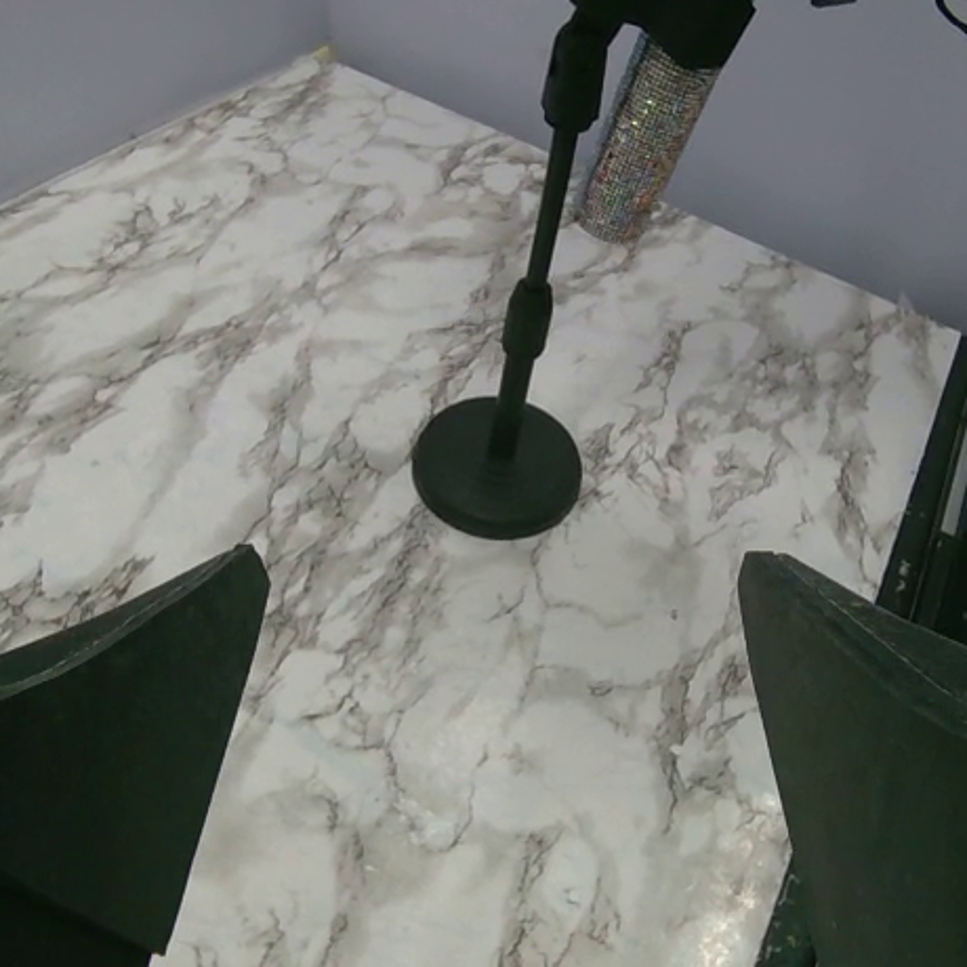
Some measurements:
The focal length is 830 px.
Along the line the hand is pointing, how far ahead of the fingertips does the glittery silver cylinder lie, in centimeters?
I'd say 26.6 cm.
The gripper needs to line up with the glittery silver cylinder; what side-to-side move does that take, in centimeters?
5.7 cm right or so.
